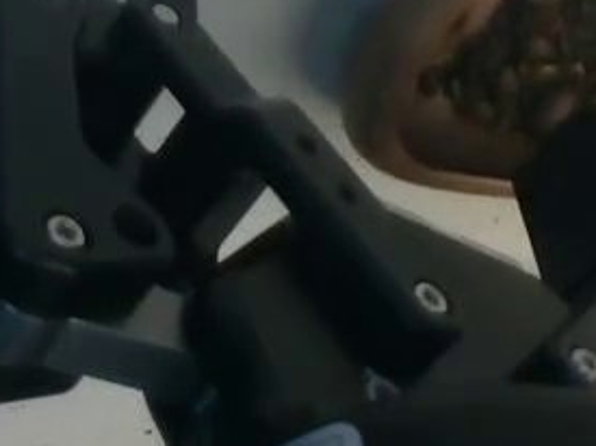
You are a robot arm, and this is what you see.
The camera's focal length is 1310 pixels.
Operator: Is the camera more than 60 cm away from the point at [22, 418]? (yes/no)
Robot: no
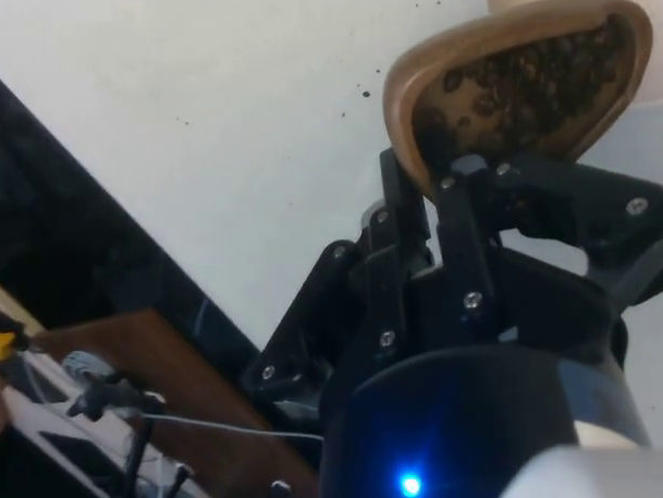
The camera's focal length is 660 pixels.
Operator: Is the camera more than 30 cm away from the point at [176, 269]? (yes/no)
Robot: yes
